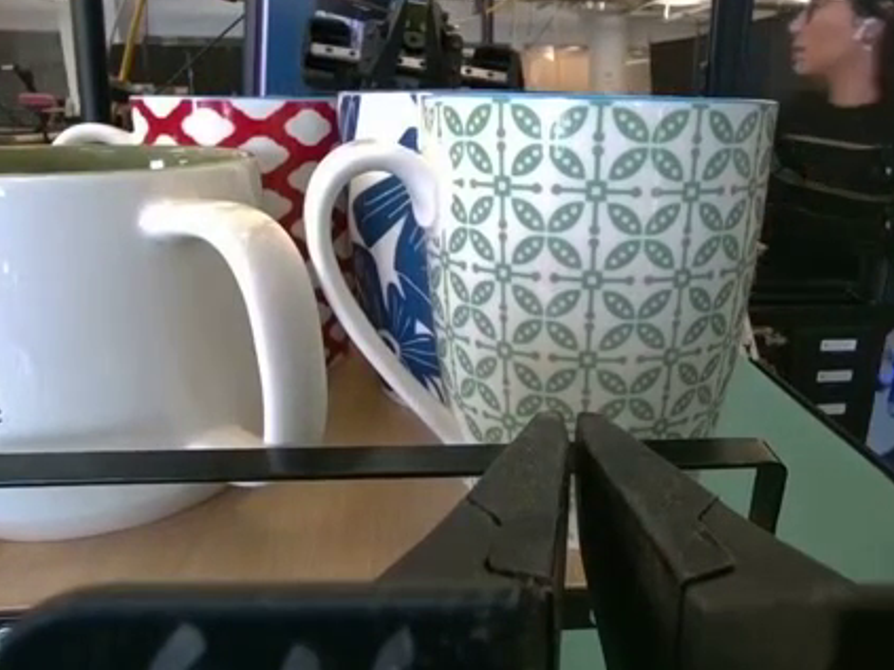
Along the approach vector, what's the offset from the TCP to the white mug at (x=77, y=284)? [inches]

1.7 in.

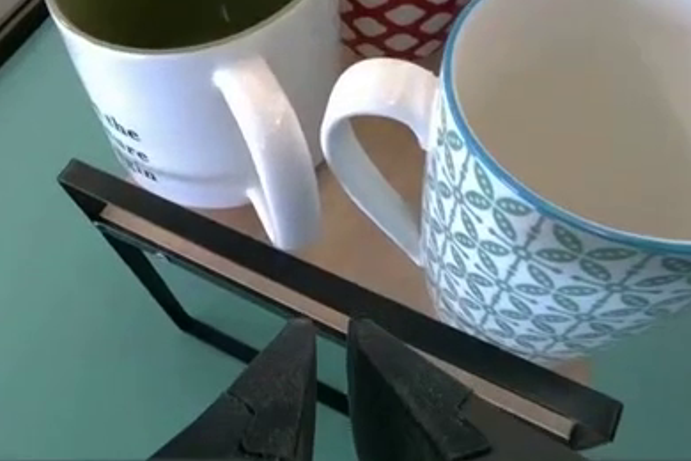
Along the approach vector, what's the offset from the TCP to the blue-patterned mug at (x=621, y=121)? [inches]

2.5 in.

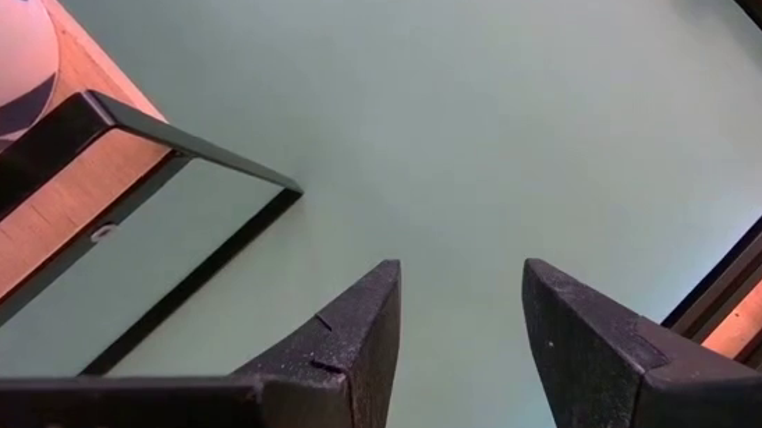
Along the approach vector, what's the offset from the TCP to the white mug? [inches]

1.1 in.

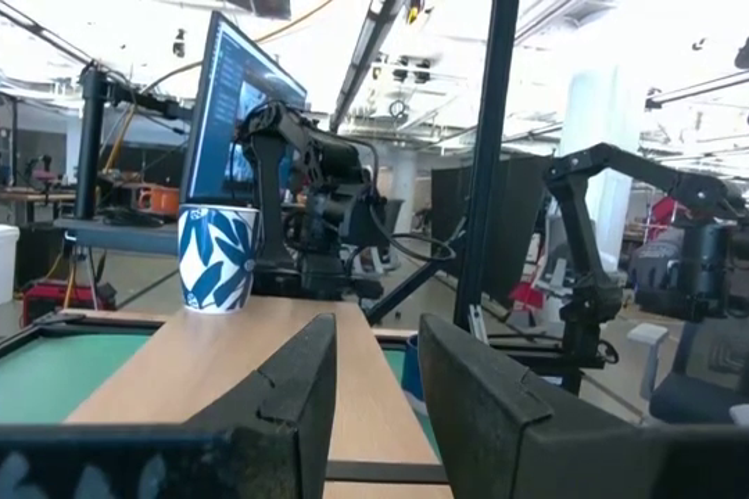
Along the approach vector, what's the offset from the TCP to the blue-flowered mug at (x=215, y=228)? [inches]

12.5 in.

